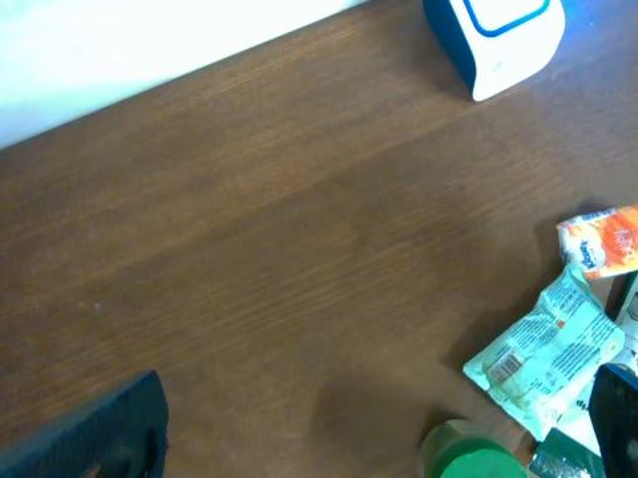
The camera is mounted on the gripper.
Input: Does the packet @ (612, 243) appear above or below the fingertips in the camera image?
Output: above
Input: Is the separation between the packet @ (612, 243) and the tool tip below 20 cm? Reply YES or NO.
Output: NO
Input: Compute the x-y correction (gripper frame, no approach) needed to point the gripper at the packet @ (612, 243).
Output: 19.4 cm to the right; 8.9 cm down
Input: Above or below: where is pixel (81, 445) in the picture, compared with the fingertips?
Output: below
